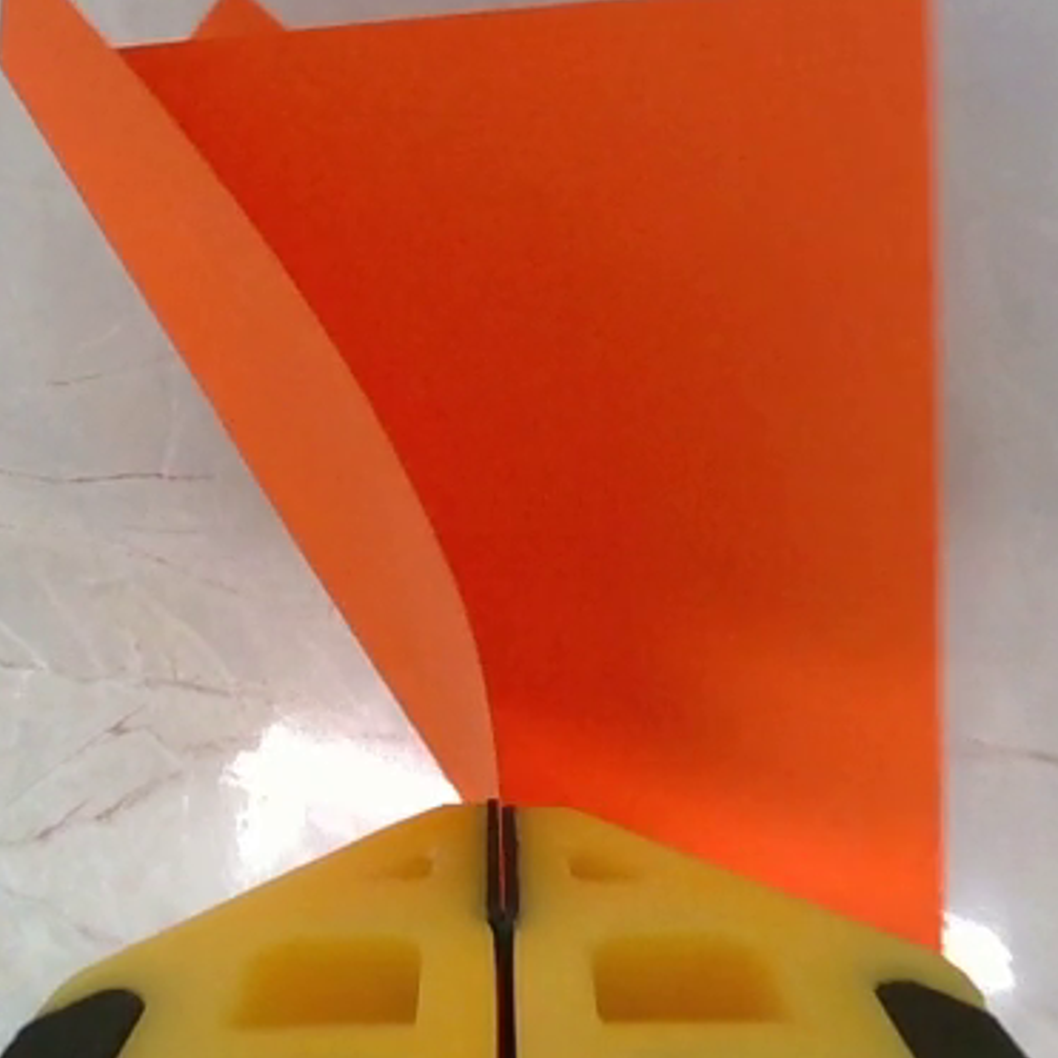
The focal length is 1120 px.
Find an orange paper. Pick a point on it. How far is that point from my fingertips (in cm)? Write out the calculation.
Where the fingertips would meet: at (503, 869), depth ≈ 9.3 cm
Orange paper: at (546, 300), depth ≈ 12.1 cm
Ahead = object depth − fingertip depth = 12.1 − 9.3 = 2.8 cm
Right of the fingertips ≈ 0.5 cm
Down from the fingertips ≈ -5.1 cm
Distance = √(ahead² + right² + down²) = √(2.8² + 0.5² + (-5.1)²) = 5.8 cm
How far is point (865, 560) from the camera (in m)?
0.12
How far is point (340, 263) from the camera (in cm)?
12.3
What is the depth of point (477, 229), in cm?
12.1
